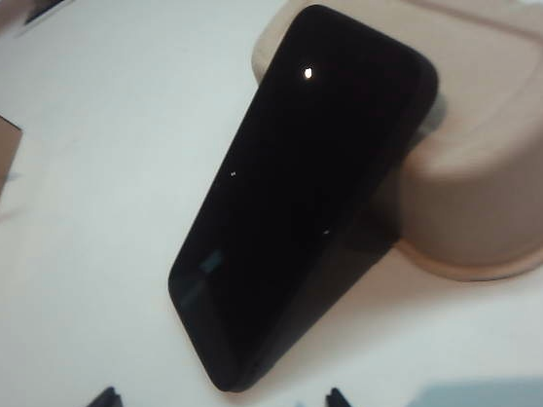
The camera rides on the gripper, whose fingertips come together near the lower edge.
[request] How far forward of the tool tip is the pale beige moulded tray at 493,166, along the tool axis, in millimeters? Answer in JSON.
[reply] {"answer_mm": 75}
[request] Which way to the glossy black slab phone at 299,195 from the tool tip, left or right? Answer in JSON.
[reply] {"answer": "right"}
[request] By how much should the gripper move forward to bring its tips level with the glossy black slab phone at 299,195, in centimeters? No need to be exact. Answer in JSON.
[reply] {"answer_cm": 10}
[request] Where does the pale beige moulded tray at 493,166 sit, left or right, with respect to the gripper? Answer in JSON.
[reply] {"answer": "right"}
